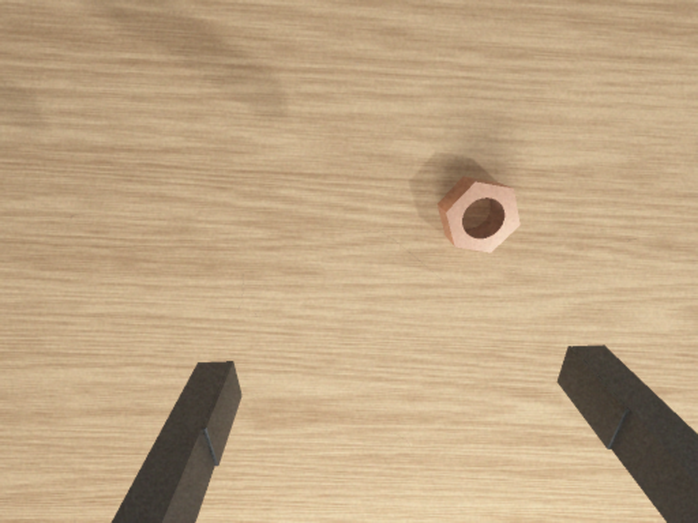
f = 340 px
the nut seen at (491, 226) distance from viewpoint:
0.204 metres
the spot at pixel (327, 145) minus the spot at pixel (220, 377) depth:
0.093 metres
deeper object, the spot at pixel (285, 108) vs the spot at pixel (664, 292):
the spot at pixel (664, 292)
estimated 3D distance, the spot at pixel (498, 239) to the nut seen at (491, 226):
0.010 metres
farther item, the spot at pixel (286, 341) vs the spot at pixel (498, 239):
the spot at pixel (286, 341)
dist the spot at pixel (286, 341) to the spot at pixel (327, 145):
0.140 metres
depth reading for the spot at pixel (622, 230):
0.218 metres
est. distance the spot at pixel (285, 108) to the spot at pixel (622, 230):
0.224 metres
